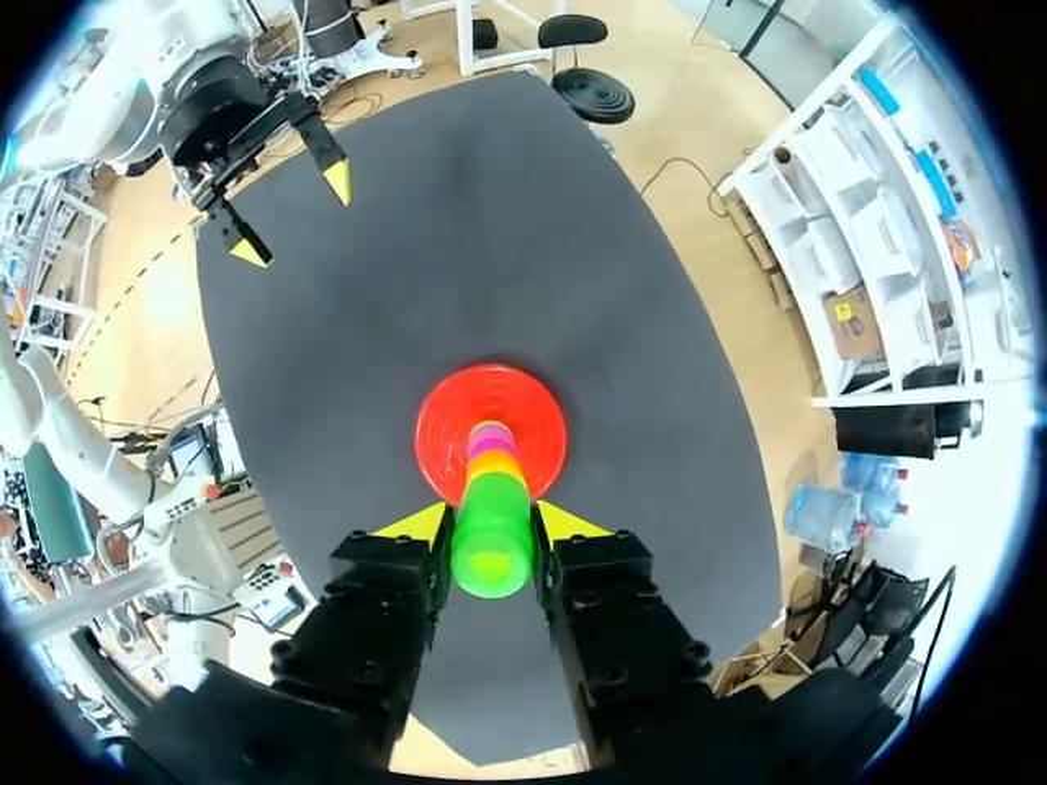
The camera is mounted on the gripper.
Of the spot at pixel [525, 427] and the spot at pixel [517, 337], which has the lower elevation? spot at pixel [517, 337]
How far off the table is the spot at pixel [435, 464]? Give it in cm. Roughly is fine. 2
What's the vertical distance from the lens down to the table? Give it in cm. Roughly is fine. 40
